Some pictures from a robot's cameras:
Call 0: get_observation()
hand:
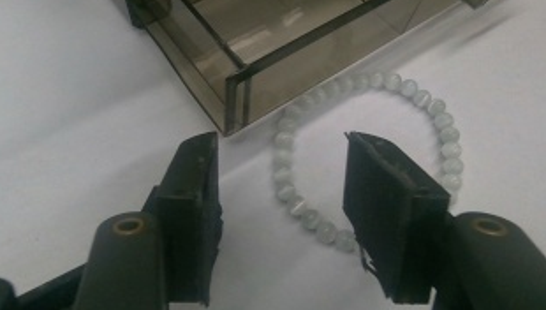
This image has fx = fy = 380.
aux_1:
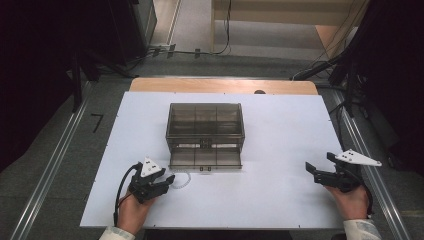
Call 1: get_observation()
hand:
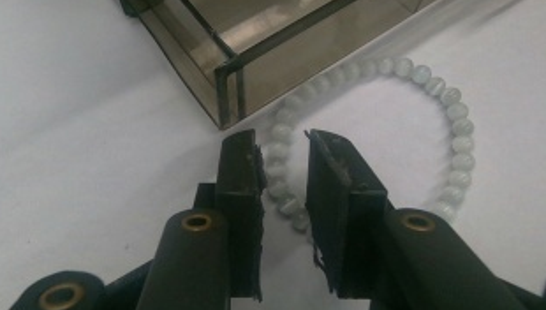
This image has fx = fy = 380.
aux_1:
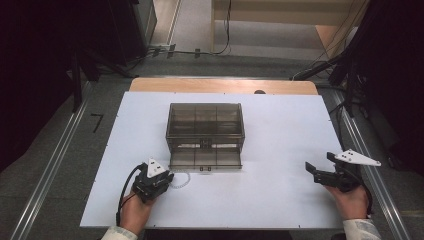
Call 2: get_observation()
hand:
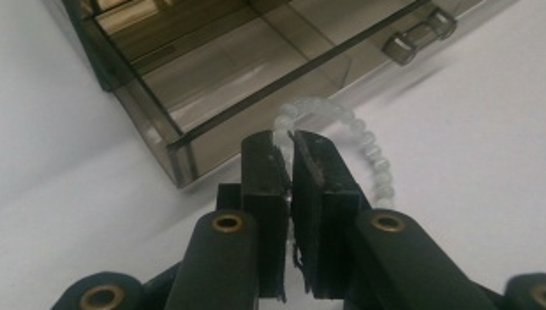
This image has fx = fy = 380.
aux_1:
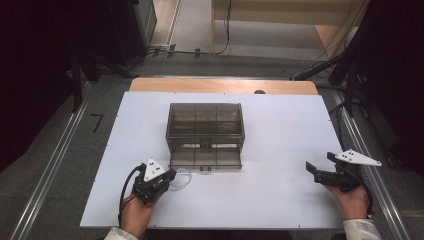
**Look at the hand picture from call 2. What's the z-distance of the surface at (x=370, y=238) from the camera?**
The surface at (x=370, y=238) lies at roughly 7.0 centimetres from the camera.

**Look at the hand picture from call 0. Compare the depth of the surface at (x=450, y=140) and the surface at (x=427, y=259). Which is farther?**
Between the surface at (x=450, y=140) and the surface at (x=427, y=259), the object deeper in the scene is the surface at (x=450, y=140).

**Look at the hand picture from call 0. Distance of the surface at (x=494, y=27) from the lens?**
The camera is separated from the surface at (x=494, y=27) by 16.1 centimetres.

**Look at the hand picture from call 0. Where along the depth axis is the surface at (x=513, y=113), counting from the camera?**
The estimated depth of the surface at (x=513, y=113) from the camera is 14.3 centimetres.

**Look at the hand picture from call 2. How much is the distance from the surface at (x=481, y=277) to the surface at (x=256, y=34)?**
A straight line from the surface at (x=481, y=277) to the surface at (x=256, y=34) would be 13.3 centimetres long.

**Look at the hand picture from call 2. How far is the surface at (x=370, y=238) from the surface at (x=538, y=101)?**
The surface at (x=538, y=101) lies at a distance from the surface at (x=370, y=238) of about 14.8 centimetres.

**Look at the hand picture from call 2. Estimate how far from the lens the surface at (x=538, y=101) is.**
Seen from the camera, the surface at (x=538, y=101) lies at a depth of 17.5 centimetres.

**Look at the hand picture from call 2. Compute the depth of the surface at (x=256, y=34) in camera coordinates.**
Seen from the camera, the surface at (x=256, y=34) lies at a depth of 17.9 centimetres.

